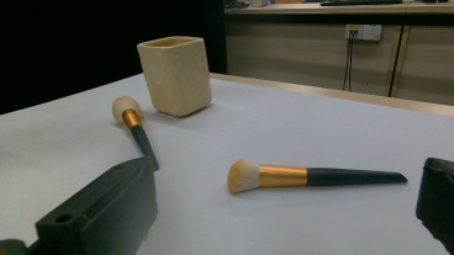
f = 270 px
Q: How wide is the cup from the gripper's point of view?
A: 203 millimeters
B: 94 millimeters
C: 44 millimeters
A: B: 94 millimeters
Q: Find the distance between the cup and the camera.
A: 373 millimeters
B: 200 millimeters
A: A: 373 millimeters
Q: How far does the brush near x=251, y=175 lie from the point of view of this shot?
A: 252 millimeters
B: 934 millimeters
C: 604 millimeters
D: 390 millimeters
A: A: 252 millimeters
